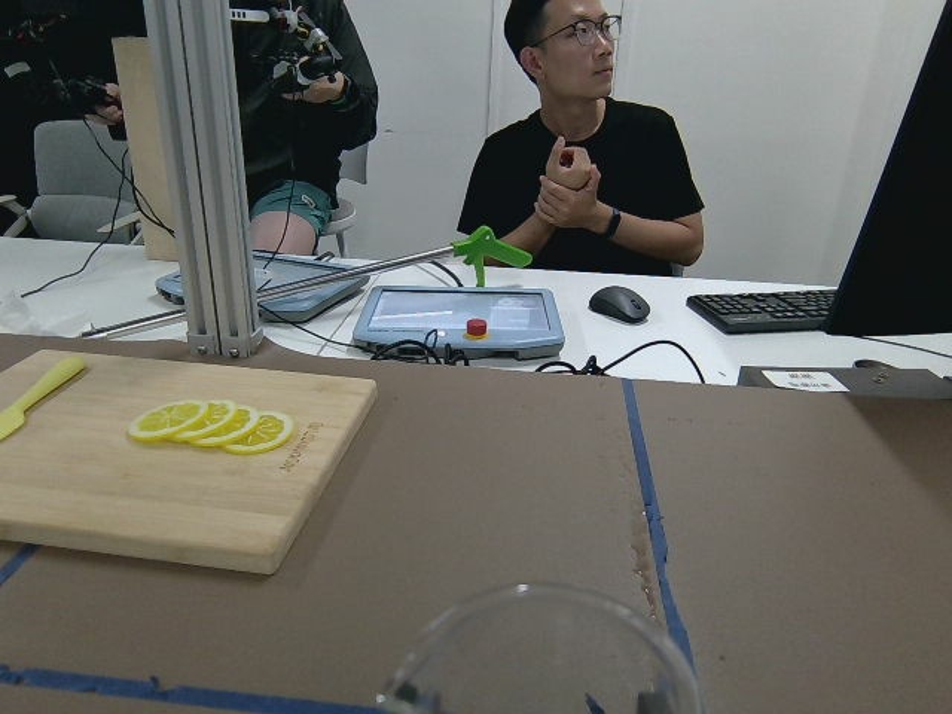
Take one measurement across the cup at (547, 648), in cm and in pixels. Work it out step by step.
Actual size: about 14.4 cm
Edge pixels: (412, 648), (677, 648)
Apparent size = 677 - 412 = 265 px
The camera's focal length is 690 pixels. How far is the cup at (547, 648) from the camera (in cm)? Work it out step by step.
Distance = focal length * actual size / apparent size = 690 * 14.4 / 265 = 37.5 cm
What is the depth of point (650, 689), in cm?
34.8
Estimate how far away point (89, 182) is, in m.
2.32
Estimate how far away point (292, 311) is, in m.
1.04
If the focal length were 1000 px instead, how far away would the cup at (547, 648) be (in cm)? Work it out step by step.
Distance = focal length * actual size / apparent size = 1000 * 14.4 / 265 = 54.3 cm
